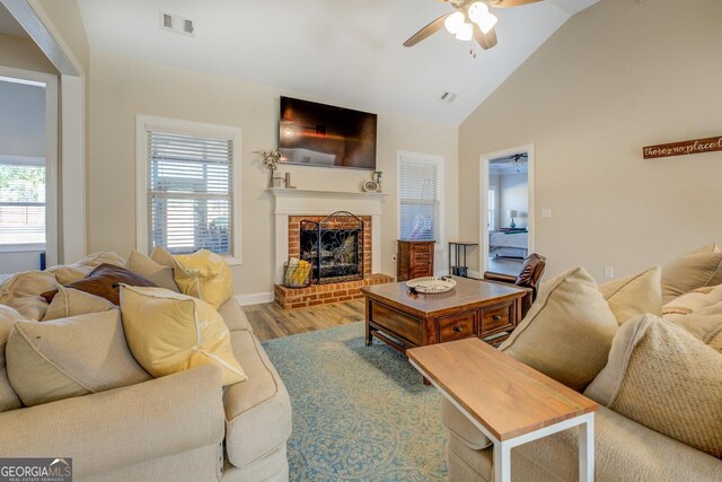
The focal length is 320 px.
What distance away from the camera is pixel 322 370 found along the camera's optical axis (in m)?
2.32

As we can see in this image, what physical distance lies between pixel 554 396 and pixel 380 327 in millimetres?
1847

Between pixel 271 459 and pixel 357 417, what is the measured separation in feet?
2.65

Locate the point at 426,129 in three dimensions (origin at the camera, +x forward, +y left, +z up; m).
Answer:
(5.49, -1.13, 1.92)

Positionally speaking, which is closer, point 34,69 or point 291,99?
point 34,69

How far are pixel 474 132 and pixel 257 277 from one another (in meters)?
4.27

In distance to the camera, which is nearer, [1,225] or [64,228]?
[64,228]

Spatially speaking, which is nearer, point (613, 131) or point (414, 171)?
point (613, 131)

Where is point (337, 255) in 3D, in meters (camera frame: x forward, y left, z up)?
(4.67, 0.34, -0.21)

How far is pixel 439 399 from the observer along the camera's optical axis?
1954 millimetres

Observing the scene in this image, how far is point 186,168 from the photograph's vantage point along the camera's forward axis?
3.82m

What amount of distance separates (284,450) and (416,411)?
37.7 inches

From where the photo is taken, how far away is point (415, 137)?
17.7 feet

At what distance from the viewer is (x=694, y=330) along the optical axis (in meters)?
0.84

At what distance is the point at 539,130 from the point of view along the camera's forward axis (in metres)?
4.58

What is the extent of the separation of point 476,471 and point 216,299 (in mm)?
1647

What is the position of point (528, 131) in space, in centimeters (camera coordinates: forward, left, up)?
(471, -247, 161)

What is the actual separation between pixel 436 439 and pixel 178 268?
68.9 inches

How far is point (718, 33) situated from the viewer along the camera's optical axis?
313cm

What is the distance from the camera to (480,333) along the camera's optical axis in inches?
94.0

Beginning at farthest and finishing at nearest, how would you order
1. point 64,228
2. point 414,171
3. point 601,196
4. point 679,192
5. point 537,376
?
point 414,171 → point 601,196 → point 679,192 → point 64,228 → point 537,376

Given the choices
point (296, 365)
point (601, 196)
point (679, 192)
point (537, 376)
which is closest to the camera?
point (537, 376)

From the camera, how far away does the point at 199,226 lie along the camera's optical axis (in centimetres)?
392
